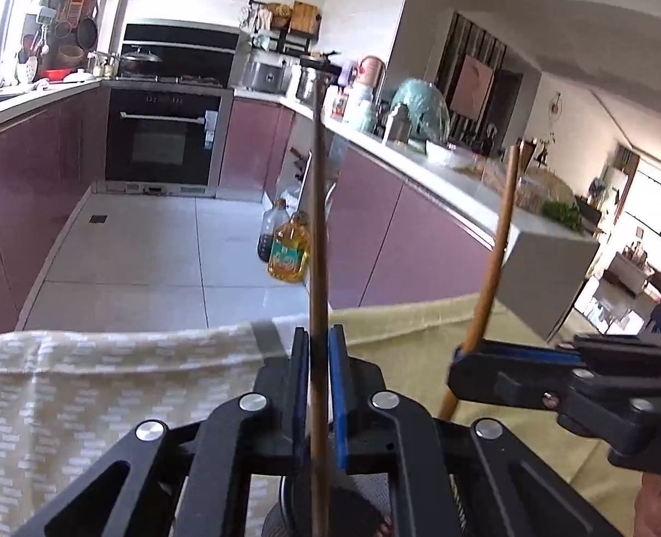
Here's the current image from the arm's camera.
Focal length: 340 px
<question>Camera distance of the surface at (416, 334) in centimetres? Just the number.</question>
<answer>34.7</answer>
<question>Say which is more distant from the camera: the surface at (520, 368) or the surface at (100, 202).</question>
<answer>surface at (100, 202)</answer>
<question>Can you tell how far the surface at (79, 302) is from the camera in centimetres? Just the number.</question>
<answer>110.1</answer>
